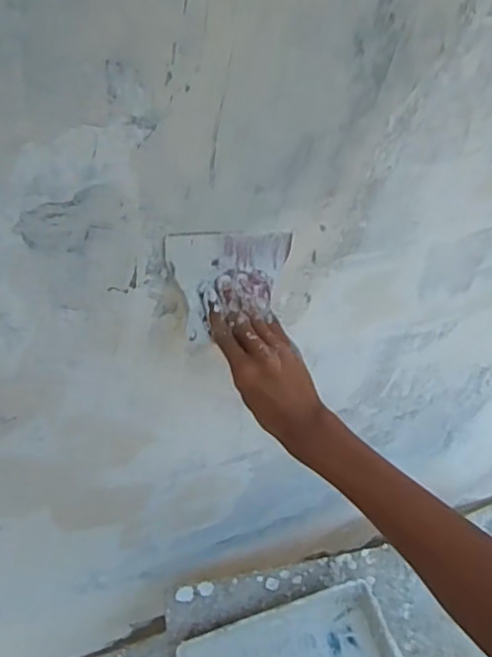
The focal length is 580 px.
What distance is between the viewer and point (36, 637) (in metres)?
1.193

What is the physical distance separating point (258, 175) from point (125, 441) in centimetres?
39.6

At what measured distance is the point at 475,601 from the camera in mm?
419

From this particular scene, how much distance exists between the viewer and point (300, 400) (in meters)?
0.517

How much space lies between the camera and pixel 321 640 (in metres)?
1.007

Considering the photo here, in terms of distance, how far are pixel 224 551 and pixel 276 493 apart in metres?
0.214

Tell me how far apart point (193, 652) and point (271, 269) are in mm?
752

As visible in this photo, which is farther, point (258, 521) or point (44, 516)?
point (258, 521)

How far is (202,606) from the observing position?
41.46 inches

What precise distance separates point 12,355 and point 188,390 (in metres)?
0.219

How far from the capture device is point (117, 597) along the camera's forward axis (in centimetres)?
115.9

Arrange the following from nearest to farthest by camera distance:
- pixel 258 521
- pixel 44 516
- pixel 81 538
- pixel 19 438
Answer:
pixel 19 438 < pixel 44 516 < pixel 81 538 < pixel 258 521

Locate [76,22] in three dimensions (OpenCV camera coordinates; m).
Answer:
(-0.104, -0.186, 0.358)

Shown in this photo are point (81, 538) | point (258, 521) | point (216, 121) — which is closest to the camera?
point (216, 121)

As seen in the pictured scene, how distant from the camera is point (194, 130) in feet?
1.439

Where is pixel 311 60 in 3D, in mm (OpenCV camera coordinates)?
(47, -193, 430)

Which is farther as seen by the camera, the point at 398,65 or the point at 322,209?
the point at 322,209

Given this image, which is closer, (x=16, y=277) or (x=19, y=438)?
(x=16, y=277)

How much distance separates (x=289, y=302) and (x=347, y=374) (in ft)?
0.697

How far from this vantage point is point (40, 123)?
0.395 metres

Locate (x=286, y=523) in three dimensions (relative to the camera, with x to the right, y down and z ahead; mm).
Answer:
(81, 393, 1148)

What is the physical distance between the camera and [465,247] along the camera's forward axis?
68.1 cm

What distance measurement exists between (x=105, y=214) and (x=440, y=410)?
76.5cm
